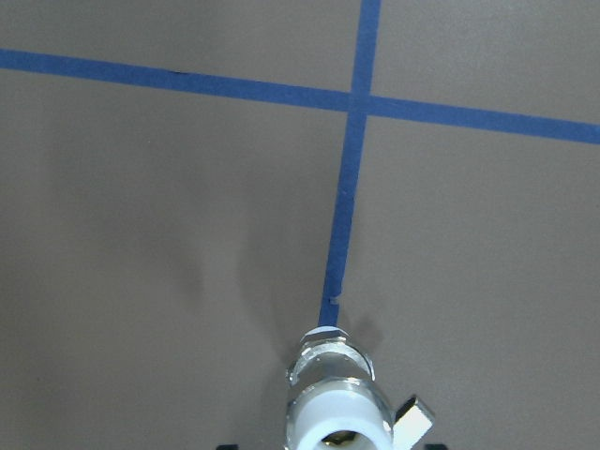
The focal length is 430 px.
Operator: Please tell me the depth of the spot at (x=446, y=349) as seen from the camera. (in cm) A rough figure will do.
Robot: 23
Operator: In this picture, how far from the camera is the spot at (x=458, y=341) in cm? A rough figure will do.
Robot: 23
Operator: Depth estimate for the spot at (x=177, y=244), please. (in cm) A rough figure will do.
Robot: 23
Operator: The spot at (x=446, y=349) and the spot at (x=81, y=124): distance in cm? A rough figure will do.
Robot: 23
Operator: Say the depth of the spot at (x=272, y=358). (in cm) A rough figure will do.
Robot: 24
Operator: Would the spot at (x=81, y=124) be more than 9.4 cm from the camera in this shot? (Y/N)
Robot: Y.
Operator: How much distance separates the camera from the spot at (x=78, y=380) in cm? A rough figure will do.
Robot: 24
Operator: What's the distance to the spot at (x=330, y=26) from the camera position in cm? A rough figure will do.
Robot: 22
